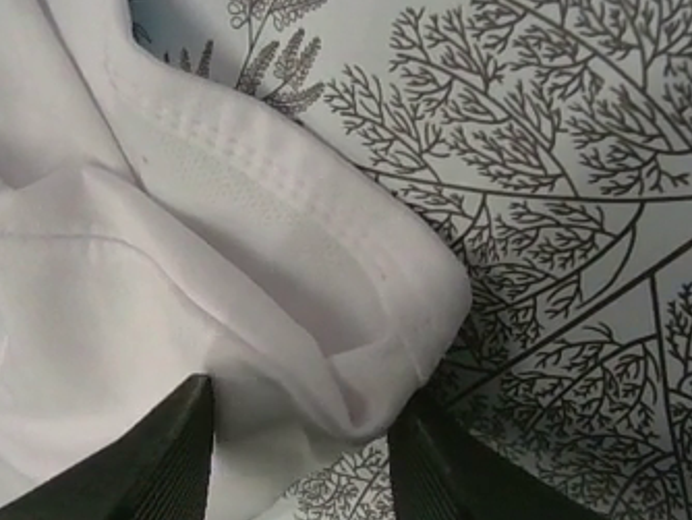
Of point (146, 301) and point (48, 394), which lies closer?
point (146, 301)

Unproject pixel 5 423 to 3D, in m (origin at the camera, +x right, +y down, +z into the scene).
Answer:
(-0.096, 0.046, 0.222)

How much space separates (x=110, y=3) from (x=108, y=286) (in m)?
0.058

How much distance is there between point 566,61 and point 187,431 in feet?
0.231

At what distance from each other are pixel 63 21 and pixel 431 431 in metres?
0.115

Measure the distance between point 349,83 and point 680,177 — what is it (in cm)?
5.2

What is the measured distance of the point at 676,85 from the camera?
9.5 cm

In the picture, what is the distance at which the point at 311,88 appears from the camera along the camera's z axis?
0.134 metres

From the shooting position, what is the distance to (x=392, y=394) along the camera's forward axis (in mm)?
131

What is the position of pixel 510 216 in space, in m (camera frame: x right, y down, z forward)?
(0.023, -0.006, 0.118)

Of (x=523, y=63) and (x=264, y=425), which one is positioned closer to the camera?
(x=523, y=63)

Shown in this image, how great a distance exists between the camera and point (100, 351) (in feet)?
0.592

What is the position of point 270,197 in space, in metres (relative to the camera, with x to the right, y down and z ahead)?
(-0.013, -0.011, 0.143)

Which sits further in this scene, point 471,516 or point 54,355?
point 54,355

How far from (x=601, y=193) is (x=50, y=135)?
0.410 ft

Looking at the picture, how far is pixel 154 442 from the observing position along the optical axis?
10.6cm

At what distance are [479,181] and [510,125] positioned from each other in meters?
0.011

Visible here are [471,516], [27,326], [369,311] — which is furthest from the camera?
[27,326]

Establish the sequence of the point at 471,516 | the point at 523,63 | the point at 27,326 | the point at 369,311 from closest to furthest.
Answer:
the point at 471,516
the point at 523,63
the point at 369,311
the point at 27,326

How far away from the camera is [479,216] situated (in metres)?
0.122

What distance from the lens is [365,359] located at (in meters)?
0.134

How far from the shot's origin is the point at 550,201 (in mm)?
113

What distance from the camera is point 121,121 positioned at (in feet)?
0.518
